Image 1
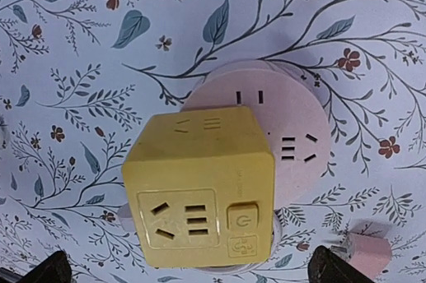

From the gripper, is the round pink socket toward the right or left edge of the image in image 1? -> Right
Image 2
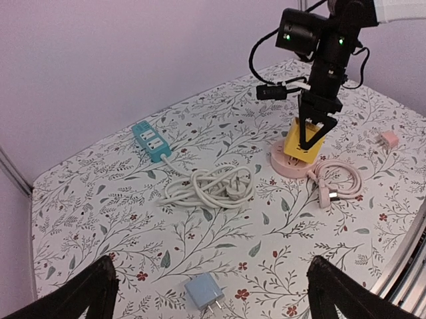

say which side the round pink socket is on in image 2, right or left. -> Right
